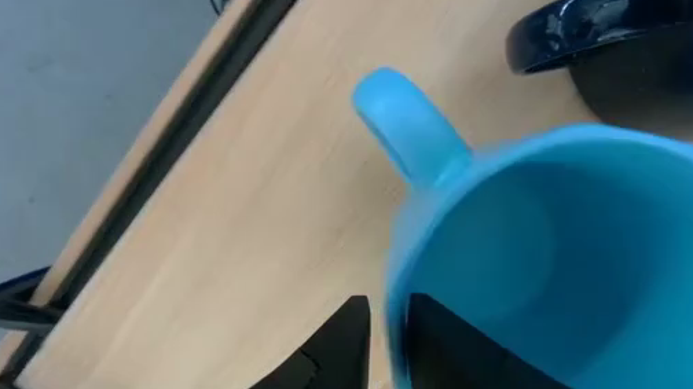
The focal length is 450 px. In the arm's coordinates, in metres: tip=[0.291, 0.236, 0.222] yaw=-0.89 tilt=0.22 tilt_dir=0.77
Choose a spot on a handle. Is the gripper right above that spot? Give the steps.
Handle: pixel (607, 14)
Spot straight below the gripper: (377, 258)
Gap right in the image ≈ 0.057 m
Gap up in the image ≈ 0.076 m
Image right, in the arm's axes = (cos(yaw), sin(yaw)) = (cos(-0.89), sin(-0.89)) = (0.629, -0.777)
Image up, in the arm's axes = (-sin(yaw), cos(yaw)) = (0.777, 0.629)
Move = gap right · image right + gap up · image up = 0.057 · (0.629, -0.777) + 0.076 · (0.777, 0.629) = (0.095, 0.004) m
Goal = tip + move = (0.291, 0.236) + (0.095, 0.004) = (0.386, 0.240) m
Distance to move = √(0.095² + 0.004²) = 0.095 m
Lined up (within 0.02 m)? 0.095 ≥ 0.02, so no
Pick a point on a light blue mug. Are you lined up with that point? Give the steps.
Light blue mug: pixel (627, 274)
Spot straight below the gripper: (377, 258)
Gap right in the image ≈ 0.074 m
Gap up in the image ≈ 0.004 m
Image right, in the arm's axes = (cos(yaw), sin(yaw)) = (cos(-0.89), sin(-0.89)) = (0.629, -0.777)
Image up, in the arm's axes = (-sin(yaw), cos(yaw)) = (0.777, 0.629)
Move = gap right · image right + gap up · image up = 0.074 · (0.629, -0.777) + 0.004 · (0.777, 0.629) = (0.050, -0.055) m
Goal = tip + move = (0.291, 0.236) + (0.050, -0.055) = (0.341, 0.181) m
Distance to move = √(0.050² + (-0.055)²) = 0.074 m
Lined up (within 0.02 m)? 0.074 ≥ 0.02, so no
